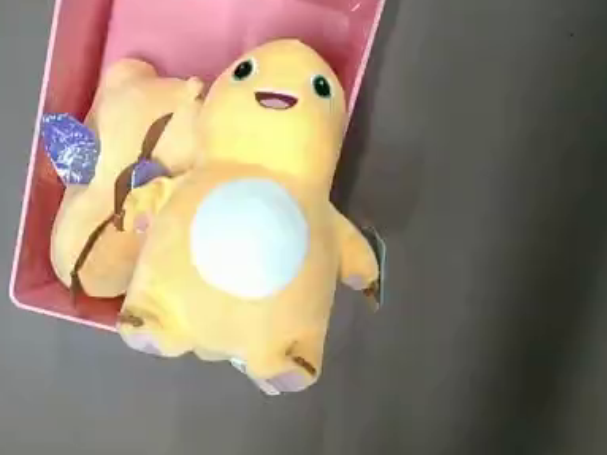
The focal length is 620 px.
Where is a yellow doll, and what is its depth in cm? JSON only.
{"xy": [248, 251], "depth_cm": 39.1}
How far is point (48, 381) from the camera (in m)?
0.655
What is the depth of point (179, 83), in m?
0.479
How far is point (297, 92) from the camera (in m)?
0.418
